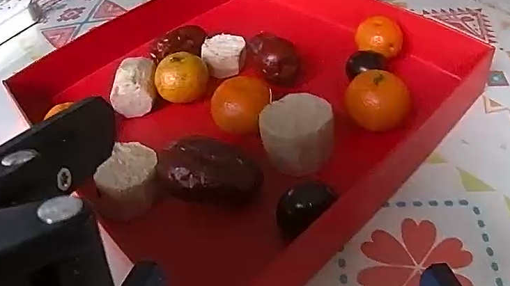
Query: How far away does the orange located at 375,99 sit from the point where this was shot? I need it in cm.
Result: About 21.7 cm.
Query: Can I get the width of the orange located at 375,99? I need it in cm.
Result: About 3.4 cm.
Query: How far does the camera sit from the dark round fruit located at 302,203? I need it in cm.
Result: About 17.6 cm.
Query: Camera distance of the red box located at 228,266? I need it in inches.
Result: About 7.1 in.
